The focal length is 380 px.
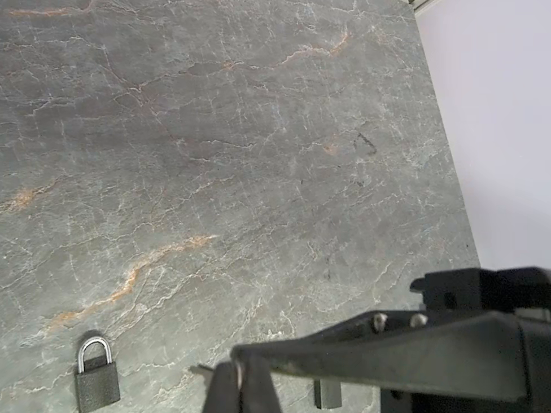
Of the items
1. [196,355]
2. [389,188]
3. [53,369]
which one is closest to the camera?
[53,369]

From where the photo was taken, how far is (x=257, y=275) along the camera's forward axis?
431mm

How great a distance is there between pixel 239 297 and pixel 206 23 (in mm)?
310

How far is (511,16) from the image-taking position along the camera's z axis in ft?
2.23

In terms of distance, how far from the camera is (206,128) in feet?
1.40

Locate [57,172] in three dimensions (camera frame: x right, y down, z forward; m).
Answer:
(-0.197, -0.028, 0.323)

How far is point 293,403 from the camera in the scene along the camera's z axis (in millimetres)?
428

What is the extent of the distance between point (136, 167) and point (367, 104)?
0.39 m

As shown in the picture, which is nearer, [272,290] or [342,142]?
[272,290]

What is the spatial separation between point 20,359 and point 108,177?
0.509 ft

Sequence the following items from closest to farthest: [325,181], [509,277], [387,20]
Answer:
1. [509,277]
2. [325,181]
3. [387,20]

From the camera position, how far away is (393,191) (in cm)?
60.5

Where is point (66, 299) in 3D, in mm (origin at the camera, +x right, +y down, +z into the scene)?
(-177, 73, 312)

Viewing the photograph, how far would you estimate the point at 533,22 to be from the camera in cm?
65.7

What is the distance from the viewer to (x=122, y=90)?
1.220 ft

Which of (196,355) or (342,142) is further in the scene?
(342,142)

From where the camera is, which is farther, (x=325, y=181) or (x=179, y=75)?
(x=325, y=181)

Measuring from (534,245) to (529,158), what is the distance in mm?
133

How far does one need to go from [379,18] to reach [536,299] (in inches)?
25.93

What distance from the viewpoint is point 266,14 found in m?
0.52

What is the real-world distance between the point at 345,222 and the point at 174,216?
24.3cm

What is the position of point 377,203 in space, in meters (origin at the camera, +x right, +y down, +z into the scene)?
(0.145, -0.006, 0.577)

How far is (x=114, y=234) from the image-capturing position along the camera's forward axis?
0.34 metres
